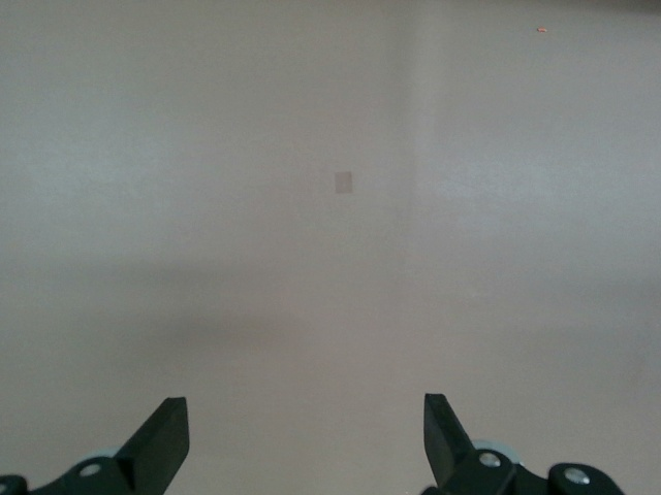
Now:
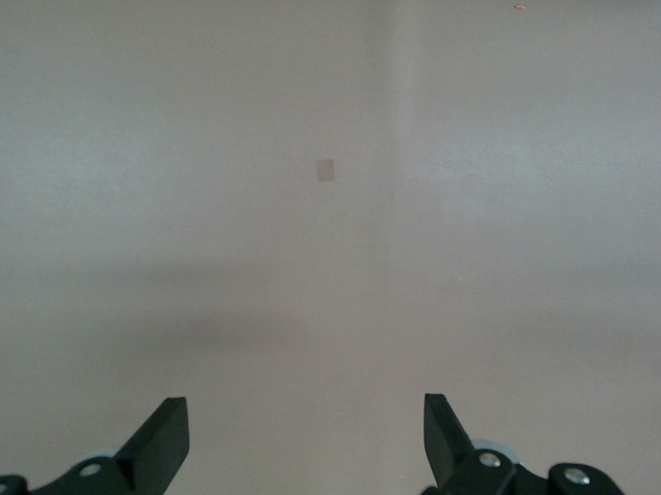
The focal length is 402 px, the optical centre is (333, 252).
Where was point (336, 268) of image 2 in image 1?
[350, 280]
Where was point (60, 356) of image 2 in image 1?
[69, 357]
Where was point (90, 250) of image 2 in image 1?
[105, 252]
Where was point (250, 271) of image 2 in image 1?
[264, 280]
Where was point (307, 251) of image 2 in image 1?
[322, 262]
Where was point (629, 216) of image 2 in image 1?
[644, 240]
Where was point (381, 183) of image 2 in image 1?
[399, 197]
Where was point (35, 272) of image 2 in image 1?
[49, 272]
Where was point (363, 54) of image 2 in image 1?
[385, 69]
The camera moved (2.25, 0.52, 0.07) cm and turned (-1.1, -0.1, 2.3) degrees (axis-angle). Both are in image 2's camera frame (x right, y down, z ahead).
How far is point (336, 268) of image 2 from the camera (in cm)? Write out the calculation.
Match in image 1: (350, 280)
Lens distortion: small
Corrected for the turn = (350, 280) rotated by (1.1, 0.1, -2.3) degrees = (352, 272)
Shift in x = 352 - 336 = 16 px
Pixels from centre = 352 - 333 = 19 px
Depth = (focal length × move right - pixels from centre × move ahead) / shift = (402 × 2.25 - 19 × 0.07) / 16 = (904.5 - 1.33) / 16 = 903.17 / 16 = 56.4 cm
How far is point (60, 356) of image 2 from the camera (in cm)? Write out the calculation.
Match in image 1: (69, 357)
Lens distortion: small
Corrected for the turn = (69, 357) rotated by (1.1, 0.1, -2.3) degrees = (76, 359)
Shift in x = 76 - 60 = 16 px
Pixels from centre = 76 - 333 = -257 px
Depth = (focal length × move right - pixels from centre × move ahead) / shift = (402 × 2.25 - (-257) × 0.07) / 16 = (904.5 - (-17.99)) / 16 = 922.49 / 16 = 57.7 cm
